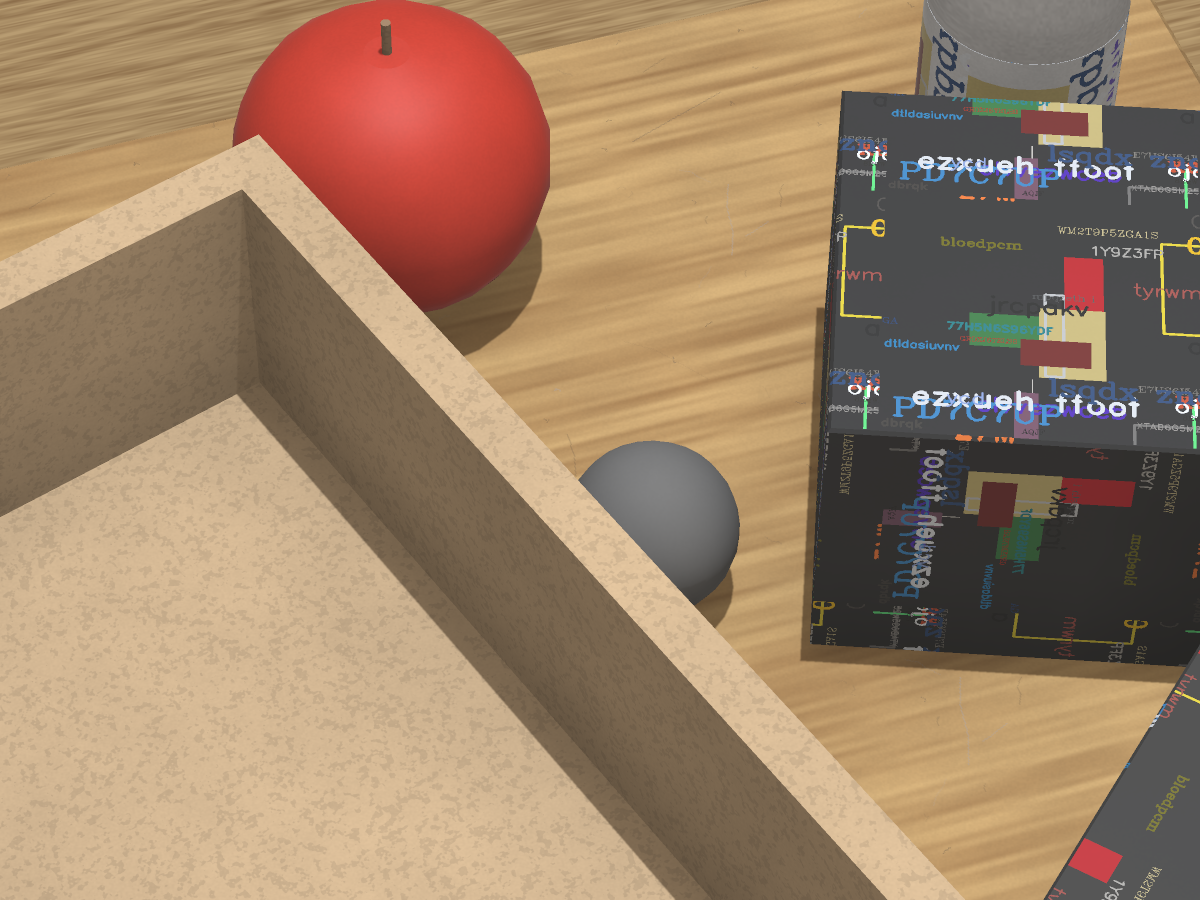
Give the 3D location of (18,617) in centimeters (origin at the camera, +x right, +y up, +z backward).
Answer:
(-14.2, -4.1, -95.8)

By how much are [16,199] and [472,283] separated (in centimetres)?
13.8

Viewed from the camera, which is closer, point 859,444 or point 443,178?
point 859,444

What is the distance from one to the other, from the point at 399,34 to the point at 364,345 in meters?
0.097

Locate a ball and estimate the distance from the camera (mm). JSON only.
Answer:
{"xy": [670, 510], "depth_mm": 933}

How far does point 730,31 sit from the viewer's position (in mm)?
1095

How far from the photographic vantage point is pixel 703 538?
3.072 feet

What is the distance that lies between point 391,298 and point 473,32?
98 mm

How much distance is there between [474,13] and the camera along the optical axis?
2234 millimetres

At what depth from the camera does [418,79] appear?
0.977m

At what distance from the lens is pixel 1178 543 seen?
0.918 m

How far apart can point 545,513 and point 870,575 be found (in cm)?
9.2

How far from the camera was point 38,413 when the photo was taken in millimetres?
961

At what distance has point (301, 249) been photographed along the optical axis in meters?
0.939

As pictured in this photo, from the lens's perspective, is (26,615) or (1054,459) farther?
(26,615)

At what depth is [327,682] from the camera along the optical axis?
0.946m

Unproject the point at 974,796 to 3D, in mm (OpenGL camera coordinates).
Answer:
(89, -82, -930)

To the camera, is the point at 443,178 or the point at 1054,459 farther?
the point at 443,178
